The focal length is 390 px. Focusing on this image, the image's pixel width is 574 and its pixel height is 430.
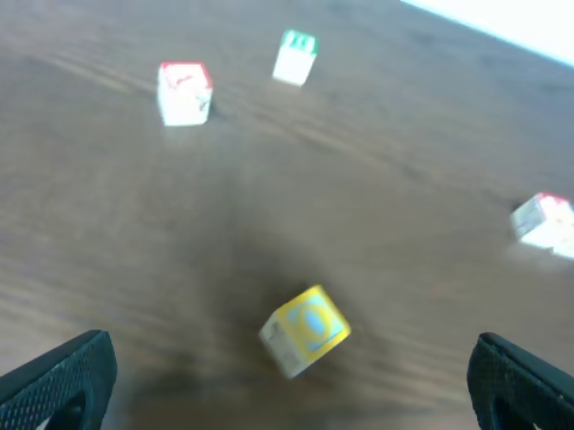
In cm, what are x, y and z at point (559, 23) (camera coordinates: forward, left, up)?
(55.4, -39.4, 27.8)

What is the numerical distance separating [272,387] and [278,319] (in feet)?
0.131

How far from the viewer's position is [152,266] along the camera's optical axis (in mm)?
217

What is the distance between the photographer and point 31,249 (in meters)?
0.204

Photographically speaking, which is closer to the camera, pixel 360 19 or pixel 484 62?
pixel 360 19

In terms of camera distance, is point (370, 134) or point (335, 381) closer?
point (335, 381)

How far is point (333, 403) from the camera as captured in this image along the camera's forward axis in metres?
0.205

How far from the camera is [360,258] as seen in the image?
0.263 m

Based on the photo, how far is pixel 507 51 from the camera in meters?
0.535

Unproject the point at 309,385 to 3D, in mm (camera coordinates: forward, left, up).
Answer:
(206, -12, -91)

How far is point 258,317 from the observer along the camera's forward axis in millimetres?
219

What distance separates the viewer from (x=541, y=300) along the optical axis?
289 millimetres

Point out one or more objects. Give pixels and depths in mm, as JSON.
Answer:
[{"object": "yellow block", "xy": [304, 331], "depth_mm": 189}]

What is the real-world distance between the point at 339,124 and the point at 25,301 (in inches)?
10.13

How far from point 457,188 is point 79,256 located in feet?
0.960

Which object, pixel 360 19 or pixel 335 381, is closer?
pixel 335 381

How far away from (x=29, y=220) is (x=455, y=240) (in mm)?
285

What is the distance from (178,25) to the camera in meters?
0.351
